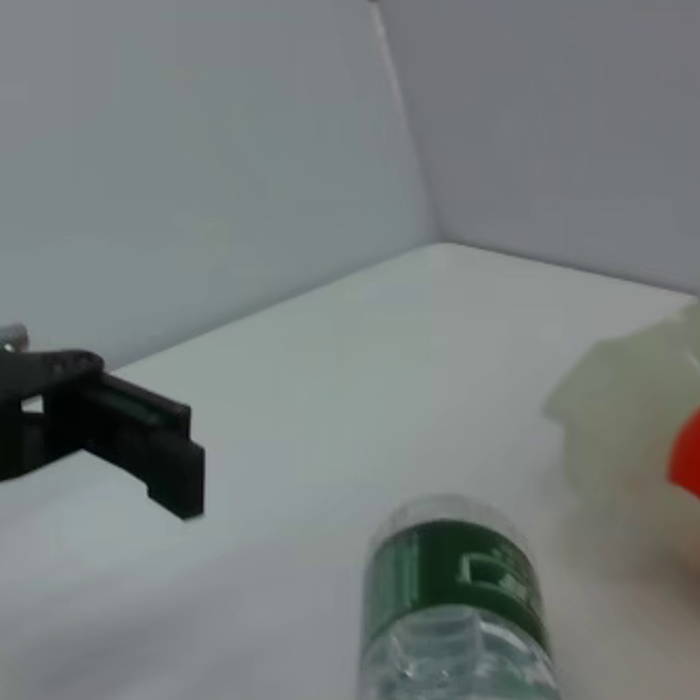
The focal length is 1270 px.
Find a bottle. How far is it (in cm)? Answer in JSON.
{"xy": [457, 684], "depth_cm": 36.1}
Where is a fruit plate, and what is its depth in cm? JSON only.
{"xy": [638, 386], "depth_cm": 53.3}
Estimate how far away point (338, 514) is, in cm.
60.5
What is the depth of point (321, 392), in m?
0.758
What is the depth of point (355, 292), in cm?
92.7
